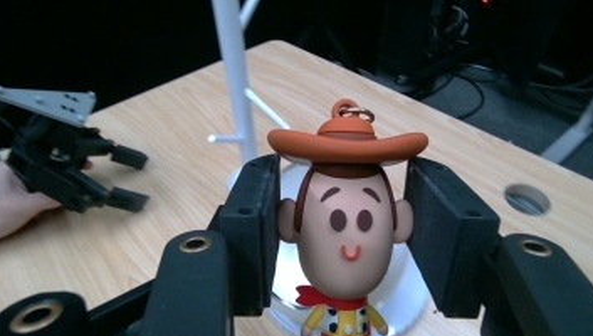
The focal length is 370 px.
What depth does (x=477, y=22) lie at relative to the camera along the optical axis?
65.99 inches

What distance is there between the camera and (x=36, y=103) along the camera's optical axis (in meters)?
0.33

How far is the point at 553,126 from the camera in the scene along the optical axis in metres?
1.46

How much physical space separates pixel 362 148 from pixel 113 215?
409 mm

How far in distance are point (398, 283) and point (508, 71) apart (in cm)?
150.8

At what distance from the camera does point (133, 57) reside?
0.98 metres

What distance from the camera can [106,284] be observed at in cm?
35.9

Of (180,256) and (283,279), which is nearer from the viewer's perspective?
(180,256)

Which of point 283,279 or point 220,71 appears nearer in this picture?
point 283,279

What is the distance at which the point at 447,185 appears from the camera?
85 millimetres

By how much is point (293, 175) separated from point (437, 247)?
249 mm

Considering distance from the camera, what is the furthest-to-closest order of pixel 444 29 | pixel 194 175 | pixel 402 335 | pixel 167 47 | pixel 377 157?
pixel 444 29, pixel 167 47, pixel 194 175, pixel 402 335, pixel 377 157

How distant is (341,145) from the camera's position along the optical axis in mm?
89

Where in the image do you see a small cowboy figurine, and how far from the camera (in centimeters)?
[345,224], 9.0 centimeters

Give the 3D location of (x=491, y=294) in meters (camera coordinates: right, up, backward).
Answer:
(0.039, -0.025, -0.070)

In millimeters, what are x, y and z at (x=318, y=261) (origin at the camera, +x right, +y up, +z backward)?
(6, -24, -93)

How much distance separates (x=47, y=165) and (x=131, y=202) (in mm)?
84

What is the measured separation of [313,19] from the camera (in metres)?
1.50
